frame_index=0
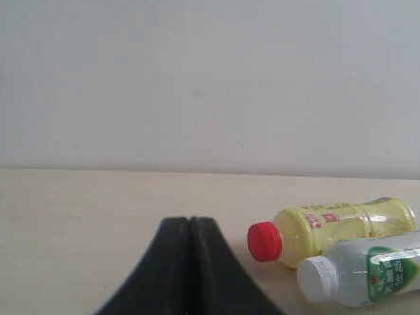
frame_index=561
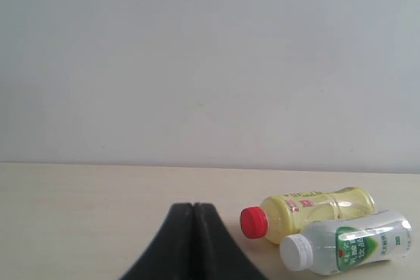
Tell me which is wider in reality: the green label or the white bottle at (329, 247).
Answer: The white bottle
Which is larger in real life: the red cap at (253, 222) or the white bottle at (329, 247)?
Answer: The white bottle
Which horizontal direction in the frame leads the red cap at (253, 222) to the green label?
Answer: Right
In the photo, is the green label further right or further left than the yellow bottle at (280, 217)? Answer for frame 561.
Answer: Right
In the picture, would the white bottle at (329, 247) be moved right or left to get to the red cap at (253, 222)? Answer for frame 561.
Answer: Left
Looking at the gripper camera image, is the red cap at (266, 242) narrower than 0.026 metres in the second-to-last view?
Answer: No
